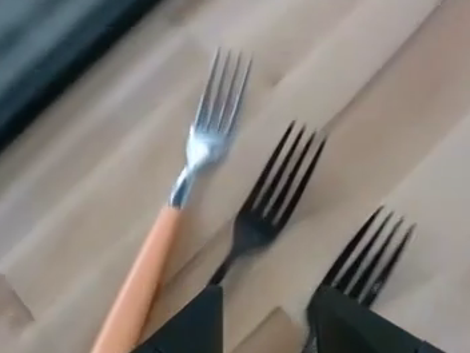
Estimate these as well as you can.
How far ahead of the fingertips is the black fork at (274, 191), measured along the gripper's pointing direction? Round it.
13 cm
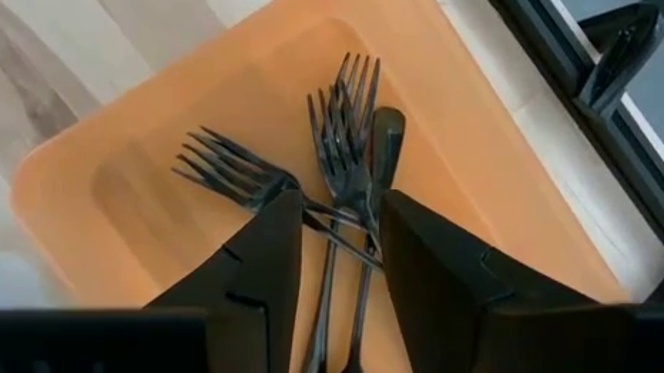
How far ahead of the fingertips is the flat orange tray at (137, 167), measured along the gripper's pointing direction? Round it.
12 cm
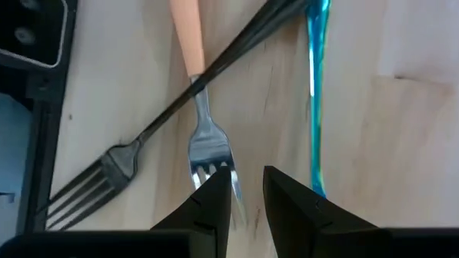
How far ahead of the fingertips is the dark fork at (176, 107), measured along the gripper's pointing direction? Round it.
5 cm
